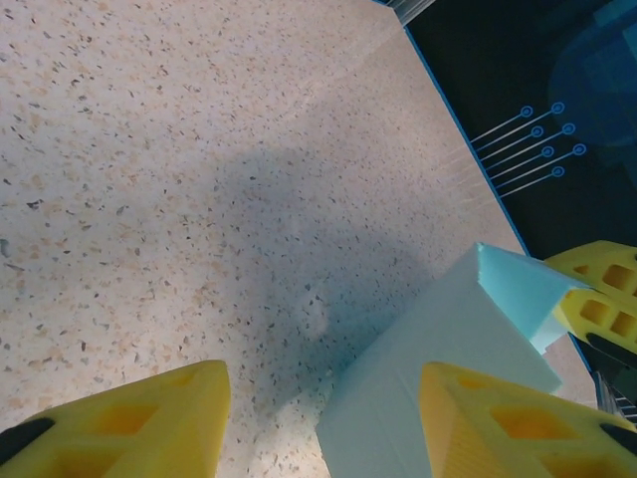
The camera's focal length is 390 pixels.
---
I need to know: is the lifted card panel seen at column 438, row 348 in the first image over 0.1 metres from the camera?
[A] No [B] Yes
[B]
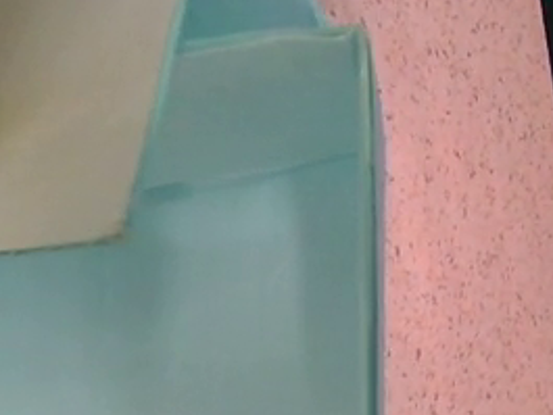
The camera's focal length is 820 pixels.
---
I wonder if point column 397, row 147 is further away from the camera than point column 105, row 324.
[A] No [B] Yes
[B]
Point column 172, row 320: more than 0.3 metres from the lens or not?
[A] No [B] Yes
[A]
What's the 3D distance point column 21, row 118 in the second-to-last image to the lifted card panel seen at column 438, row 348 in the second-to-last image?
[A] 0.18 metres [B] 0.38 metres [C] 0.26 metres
[A]
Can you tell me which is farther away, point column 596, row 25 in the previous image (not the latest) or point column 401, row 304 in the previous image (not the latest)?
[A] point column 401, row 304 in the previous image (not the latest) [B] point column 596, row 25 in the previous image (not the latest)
[B]
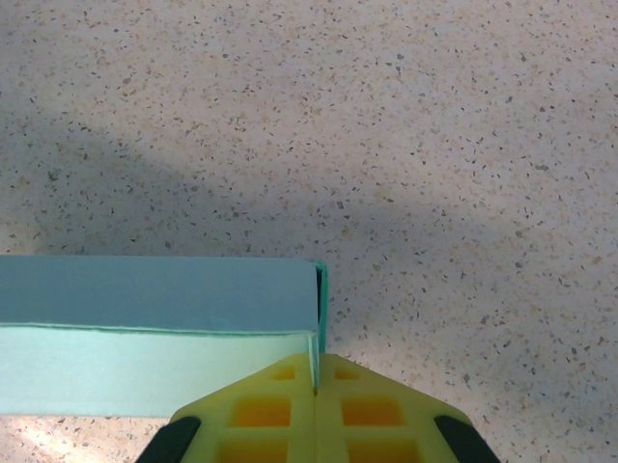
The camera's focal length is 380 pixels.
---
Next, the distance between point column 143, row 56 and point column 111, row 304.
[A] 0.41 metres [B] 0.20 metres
[B]
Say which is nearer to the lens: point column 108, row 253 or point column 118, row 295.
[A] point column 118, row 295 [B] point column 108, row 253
[A]
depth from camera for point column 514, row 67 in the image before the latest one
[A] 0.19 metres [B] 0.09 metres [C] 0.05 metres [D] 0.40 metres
[D]
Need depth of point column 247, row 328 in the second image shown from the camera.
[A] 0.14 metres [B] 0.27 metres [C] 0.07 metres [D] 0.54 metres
[A]
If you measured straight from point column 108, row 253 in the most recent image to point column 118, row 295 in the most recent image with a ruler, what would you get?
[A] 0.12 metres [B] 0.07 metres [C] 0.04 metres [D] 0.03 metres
[A]
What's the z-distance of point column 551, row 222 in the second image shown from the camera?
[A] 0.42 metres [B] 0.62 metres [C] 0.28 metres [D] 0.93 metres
[A]
